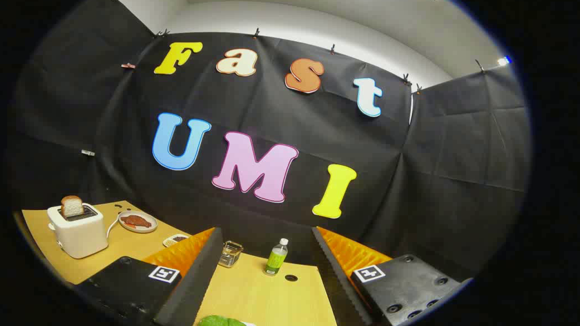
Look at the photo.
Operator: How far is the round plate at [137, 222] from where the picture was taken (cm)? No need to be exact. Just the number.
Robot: 56
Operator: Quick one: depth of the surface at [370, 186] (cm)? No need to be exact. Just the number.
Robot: 85
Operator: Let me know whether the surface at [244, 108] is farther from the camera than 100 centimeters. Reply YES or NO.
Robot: NO.
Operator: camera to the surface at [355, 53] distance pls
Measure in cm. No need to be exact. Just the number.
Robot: 88
